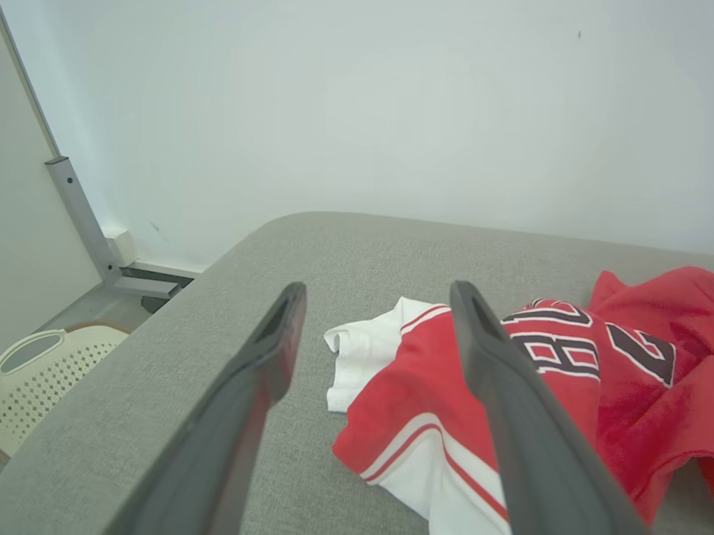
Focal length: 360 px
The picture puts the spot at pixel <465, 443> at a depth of 18 cm.
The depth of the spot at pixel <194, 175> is 81 cm.
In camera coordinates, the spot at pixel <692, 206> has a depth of 55 cm.
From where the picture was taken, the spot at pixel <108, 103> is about 78 cm away.
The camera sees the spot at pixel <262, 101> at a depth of 68 cm.
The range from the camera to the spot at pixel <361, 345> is 27 cm.
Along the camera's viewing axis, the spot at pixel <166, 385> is 29 cm out.
